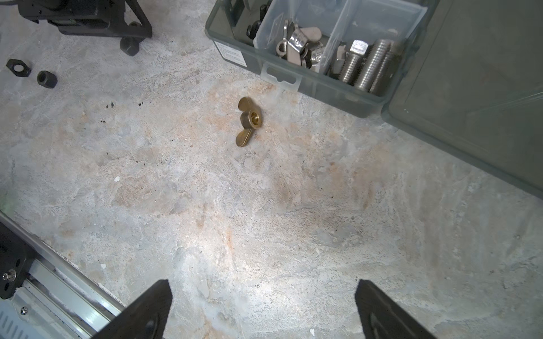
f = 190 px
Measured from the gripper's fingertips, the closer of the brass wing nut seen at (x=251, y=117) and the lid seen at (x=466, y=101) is the brass wing nut.
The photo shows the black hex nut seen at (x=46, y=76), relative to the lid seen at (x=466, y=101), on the left.
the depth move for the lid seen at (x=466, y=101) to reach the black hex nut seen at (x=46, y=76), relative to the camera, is farther
